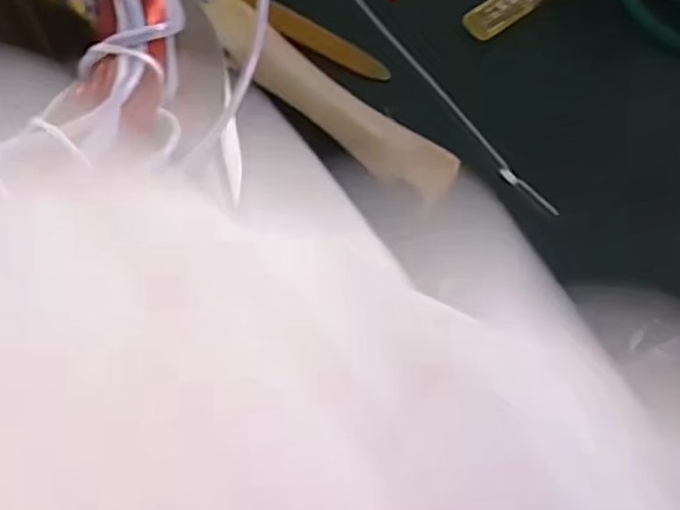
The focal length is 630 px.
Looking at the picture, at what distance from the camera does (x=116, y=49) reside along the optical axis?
0.531 ft

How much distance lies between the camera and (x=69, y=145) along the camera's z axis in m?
0.150

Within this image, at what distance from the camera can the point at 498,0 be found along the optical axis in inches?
16.10

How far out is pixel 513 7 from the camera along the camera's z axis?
0.405 m
